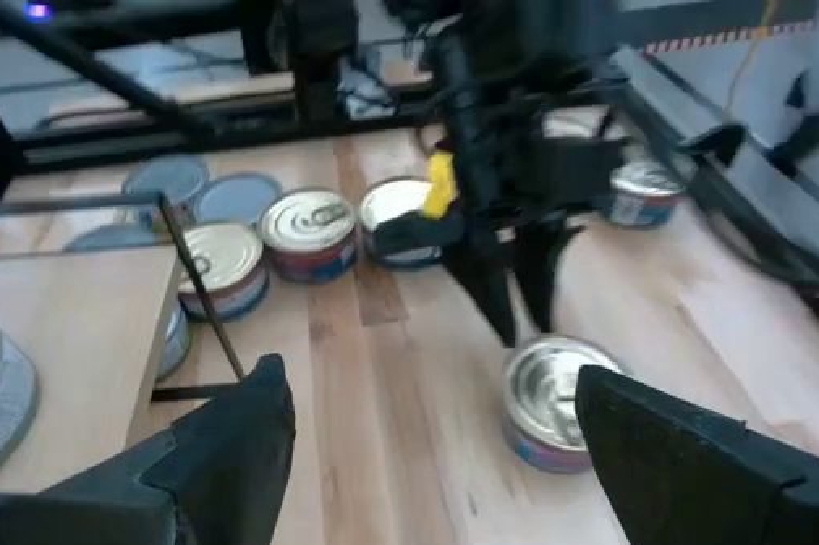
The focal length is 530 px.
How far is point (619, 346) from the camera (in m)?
0.407
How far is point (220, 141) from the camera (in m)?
0.600
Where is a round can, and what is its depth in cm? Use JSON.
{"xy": [544, 363], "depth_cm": 34.7}
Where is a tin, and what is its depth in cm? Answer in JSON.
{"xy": [308, 225], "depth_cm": 45.3}
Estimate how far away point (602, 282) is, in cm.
45.2
